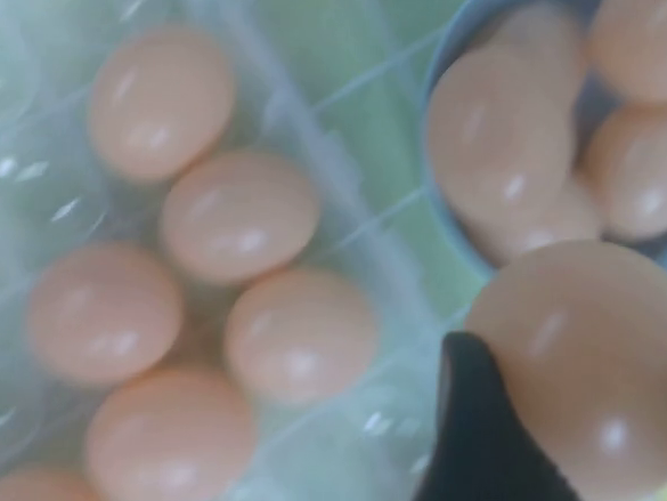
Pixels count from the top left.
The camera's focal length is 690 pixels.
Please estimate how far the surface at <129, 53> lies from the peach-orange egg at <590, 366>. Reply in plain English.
Straight line: 7.3 inches.
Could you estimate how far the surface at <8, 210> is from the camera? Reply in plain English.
Close to 10.3 inches.
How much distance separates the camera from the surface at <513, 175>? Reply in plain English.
8.3 inches, roughly.
